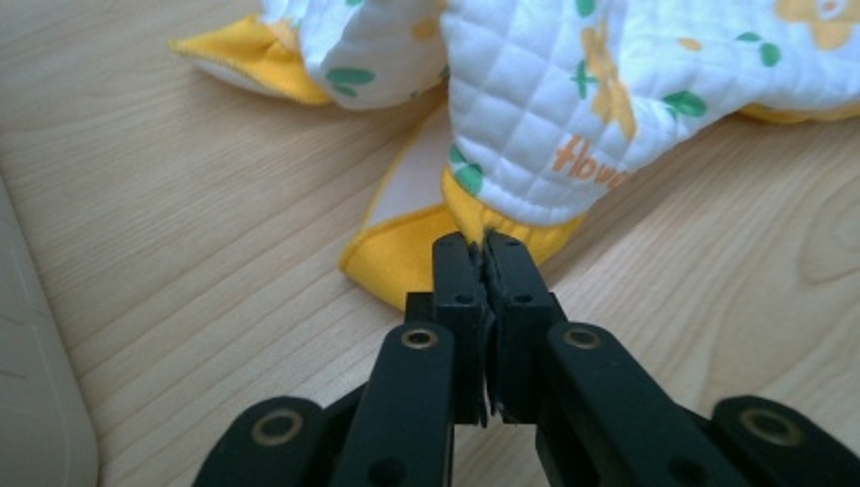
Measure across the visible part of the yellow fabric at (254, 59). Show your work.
True size ≈ 2.1 cm
Opposite edges: (247, 78), (268, 28)
Size in pixels = √((268 − 247)² + (78 − 28)²) = 54 px
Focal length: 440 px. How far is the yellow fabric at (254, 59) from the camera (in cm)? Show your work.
Distance from the camera = focal length × true size ÷ size in pixels = 440 × 2.1 ÷ 54 = 17.1 cm
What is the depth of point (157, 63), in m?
0.190
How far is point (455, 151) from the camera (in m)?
0.109
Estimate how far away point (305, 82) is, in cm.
16.5
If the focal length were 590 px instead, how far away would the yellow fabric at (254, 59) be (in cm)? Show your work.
Distance from the camera = focal length × true size ÷ size in pixels = 590 × 2.1 ÷ 54 = 22.9 cm
